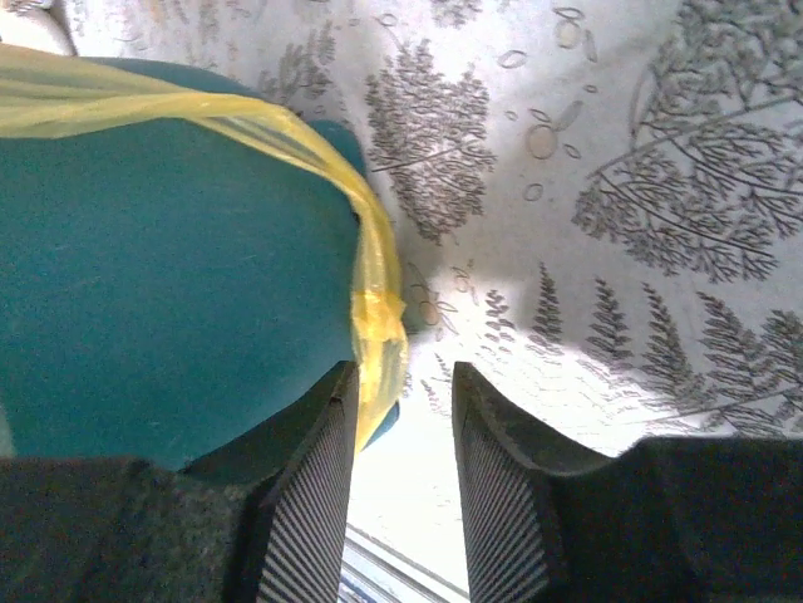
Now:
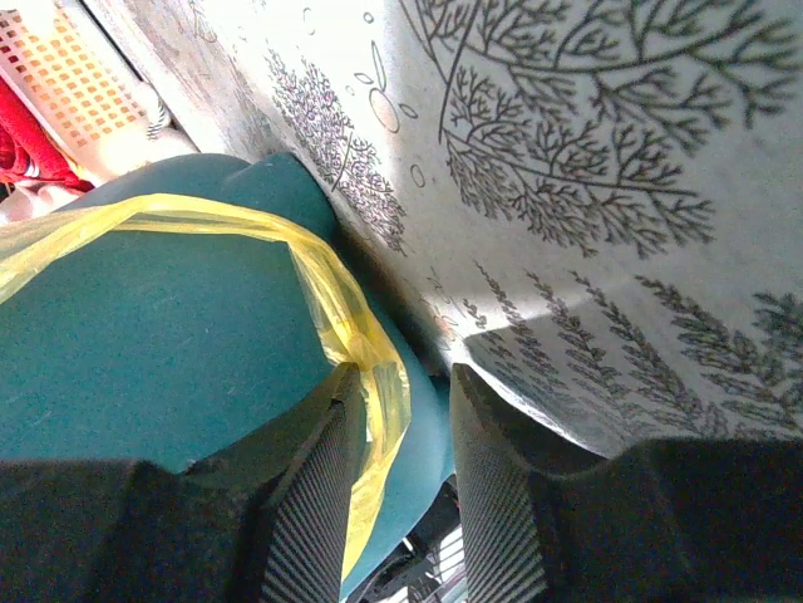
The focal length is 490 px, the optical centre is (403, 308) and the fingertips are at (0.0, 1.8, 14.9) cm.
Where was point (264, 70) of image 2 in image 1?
[384, 54]
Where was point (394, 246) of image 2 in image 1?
[429, 235]
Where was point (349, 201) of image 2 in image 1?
[396, 185]
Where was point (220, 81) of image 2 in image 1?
[272, 27]
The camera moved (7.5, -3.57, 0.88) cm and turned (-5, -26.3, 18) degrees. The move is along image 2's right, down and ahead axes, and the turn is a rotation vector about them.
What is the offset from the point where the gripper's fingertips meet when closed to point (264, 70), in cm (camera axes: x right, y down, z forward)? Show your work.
Match in image 1: (384, 54)
Lens distortion: small
Without the rotation = (384, 54) rotated by (5, 26.3, -18) degrees = (525, -35)
Shift in x = 525 - 264 = 261 px
Pixels from centre = 525 - 403 = 122 px
Depth = (focal length * move right - pixels from centre * move ahead) / shift = (490 * 7.5 - 122 * 0.88) / 261 = (3675 - 107.36) / 261 = 3567.64 / 261 = 13.7 cm
Right of the camera = (x - centre x) * depth / focal length = (264 - 403) * 13.7 / 490 = -3.9 cm
Down from the camera = (y - centre y) * depth / focal length = (70 - 308) * 13.7 / 490 = -6.7 cm
Offset = (right, down, depth) - fingertips = (-3.9, -6.7, 13.7) - (0.0, 1.8, 14.9) = (-3.9, -8.5, -1.2) cm
Would closing now pinch that exact spot? no
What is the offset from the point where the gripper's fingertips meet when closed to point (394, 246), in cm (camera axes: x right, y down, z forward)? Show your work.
Match in image 1: (429, 235)
Lens distortion: small
Without the rotation = (429, 235) rotated by (5, 26.3, -18) degrees = (640, 134)
Shift in x = 640 - 394 = 246 px
Pixels from centre = 640 - 403 = 237 px
Depth = (focal length * move right - pixels from centre * move ahead) / shift = (490 * 7.5 - 237 * 0.88) / 246 = (3675 - 208.56) / 246 = 3466.44 / 246 = 14.1 cm
Right of the camera = (x - centre x) * depth / focal length = (394 - 403) * 14.1 / 490 = -0.3 cm
Down from the camera = (y - centre y) * depth / focal length = (246 - 308) * 14.1 / 490 = -1.8 cm
Offset = (right, down, depth) - fingertips = (-0.3, -1.8, 14.1) - (0.0, 1.8, 14.9) = (-0.3, -3.6, -0.8) cm
Would closing now pinch that exact spot? no
